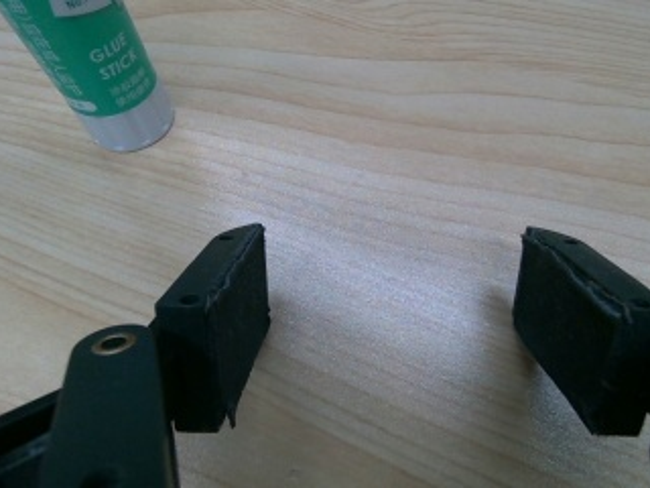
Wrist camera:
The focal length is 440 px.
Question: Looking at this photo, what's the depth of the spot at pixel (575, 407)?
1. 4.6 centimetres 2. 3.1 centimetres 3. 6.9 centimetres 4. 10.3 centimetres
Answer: 3. 6.9 centimetres

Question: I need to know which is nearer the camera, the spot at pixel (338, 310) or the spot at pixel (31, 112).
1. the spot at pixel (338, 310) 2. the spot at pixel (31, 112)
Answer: 1. the spot at pixel (338, 310)

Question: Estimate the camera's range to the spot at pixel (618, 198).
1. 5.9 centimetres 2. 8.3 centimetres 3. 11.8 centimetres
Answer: 3. 11.8 centimetres

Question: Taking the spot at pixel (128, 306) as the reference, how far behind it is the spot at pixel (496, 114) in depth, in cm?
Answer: 2.4 centimetres.

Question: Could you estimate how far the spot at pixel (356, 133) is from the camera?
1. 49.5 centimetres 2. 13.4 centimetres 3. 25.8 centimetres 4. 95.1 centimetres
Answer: 2. 13.4 centimetres

